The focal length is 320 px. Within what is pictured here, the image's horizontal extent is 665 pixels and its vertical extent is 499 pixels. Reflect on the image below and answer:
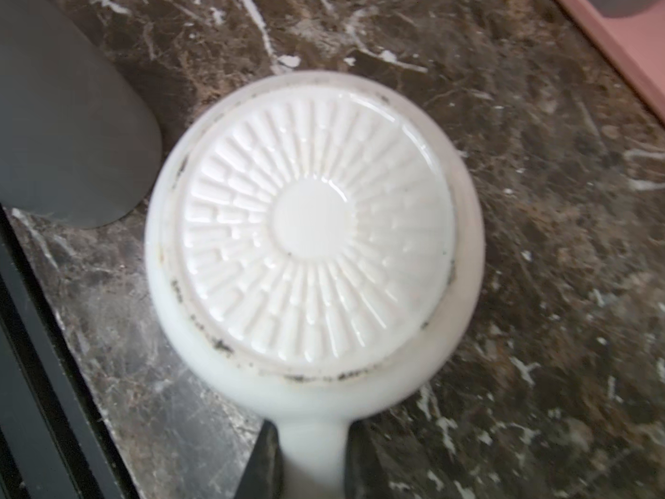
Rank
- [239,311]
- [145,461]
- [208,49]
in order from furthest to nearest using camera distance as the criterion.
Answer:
1. [208,49]
2. [145,461]
3. [239,311]

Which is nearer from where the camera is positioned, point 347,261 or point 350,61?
point 347,261

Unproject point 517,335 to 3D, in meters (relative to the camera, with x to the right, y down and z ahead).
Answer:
(0.092, 0.040, 0.165)

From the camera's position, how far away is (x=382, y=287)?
0.248 ft

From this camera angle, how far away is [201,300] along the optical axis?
7.3cm

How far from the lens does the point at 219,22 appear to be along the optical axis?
0.190m

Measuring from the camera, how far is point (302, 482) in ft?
0.243

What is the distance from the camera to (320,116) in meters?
0.085

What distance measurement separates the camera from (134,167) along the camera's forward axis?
157 millimetres

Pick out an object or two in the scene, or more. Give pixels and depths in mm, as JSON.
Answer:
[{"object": "white mug", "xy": [313, 235], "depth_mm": 80}]

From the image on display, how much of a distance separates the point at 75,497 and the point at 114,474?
0.75 inches

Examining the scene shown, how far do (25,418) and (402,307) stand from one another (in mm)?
195

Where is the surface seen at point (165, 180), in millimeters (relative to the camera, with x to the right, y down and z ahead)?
(-44, -17, 82)

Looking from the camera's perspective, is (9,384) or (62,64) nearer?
(62,64)

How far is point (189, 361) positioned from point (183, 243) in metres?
0.026

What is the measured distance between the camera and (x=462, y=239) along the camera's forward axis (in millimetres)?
78

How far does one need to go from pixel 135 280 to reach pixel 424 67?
0.198 metres

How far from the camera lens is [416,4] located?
0.646ft
